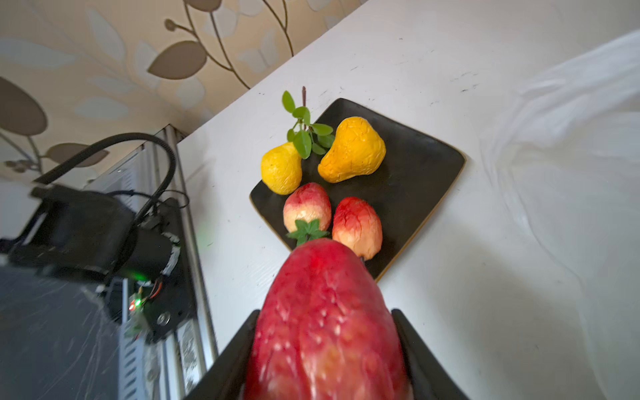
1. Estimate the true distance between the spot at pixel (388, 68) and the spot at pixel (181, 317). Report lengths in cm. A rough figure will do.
45
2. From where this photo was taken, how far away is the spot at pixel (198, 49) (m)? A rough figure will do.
0.45
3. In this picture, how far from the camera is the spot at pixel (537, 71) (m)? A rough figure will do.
0.28
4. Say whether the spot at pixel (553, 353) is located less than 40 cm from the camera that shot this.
Yep.
